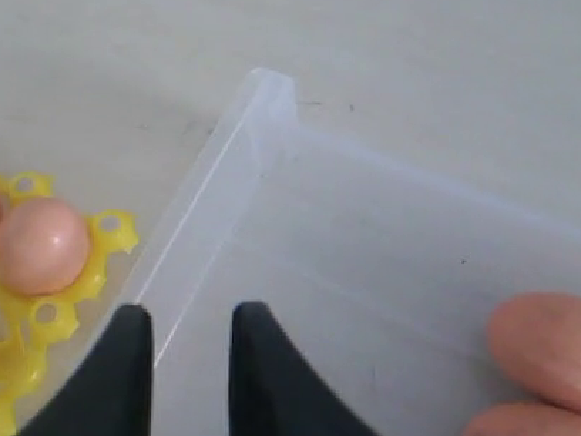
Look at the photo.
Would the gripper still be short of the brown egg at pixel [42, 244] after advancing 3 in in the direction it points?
yes
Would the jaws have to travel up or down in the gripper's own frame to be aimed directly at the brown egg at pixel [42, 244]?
For pointing at the brown egg at pixel [42, 244], the required vertical shift in gripper coordinates is down.
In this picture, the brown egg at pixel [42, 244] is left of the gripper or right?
To reach the brown egg at pixel [42, 244], the hand has to go left.
